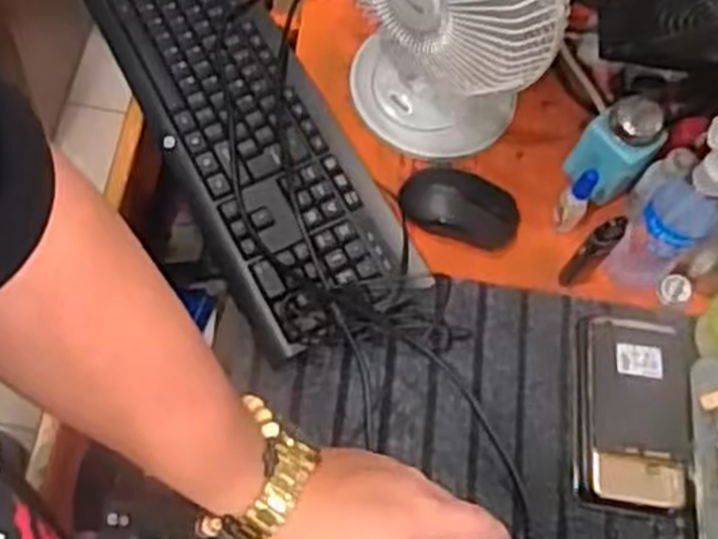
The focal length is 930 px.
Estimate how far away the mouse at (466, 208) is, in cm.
79.2
